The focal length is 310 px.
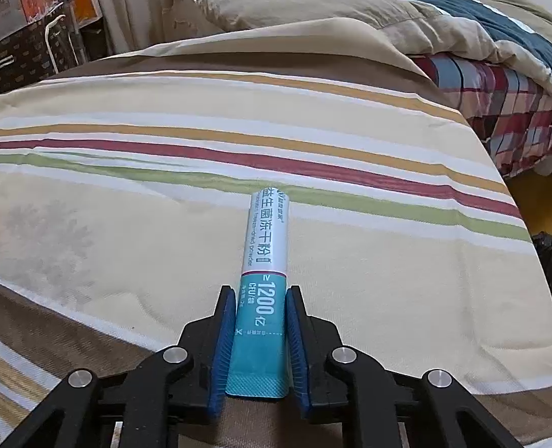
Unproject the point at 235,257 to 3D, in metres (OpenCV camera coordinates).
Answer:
(-0.018, 0.015, 0.141)

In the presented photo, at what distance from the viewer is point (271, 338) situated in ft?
0.352

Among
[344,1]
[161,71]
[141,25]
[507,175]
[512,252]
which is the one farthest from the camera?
[141,25]

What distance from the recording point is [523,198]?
1093mm

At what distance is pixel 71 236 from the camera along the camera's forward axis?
143 mm

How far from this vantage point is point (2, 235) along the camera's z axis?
140mm

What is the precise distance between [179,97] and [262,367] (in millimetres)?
212

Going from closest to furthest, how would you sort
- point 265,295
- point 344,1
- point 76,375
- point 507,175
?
point 76,375 → point 265,295 → point 344,1 → point 507,175

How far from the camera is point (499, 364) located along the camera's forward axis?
10.5 centimetres

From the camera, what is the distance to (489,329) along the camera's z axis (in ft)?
0.384

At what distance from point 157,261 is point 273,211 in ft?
0.193

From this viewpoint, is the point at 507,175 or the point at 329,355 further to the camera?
the point at 507,175

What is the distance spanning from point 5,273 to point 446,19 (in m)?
0.570

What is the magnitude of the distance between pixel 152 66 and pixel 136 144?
0.136 meters

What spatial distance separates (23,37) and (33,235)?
98.2 centimetres

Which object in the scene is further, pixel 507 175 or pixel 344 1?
pixel 507 175

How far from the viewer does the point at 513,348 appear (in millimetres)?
110

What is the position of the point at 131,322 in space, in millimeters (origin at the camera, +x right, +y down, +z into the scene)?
(-61, 42, 117)

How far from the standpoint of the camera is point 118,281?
129mm

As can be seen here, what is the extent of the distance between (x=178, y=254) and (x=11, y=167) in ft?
0.584

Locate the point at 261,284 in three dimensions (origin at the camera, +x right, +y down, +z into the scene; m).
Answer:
(-0.006, 0.023, 0.119)

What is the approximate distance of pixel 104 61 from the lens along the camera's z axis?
28.8 cm
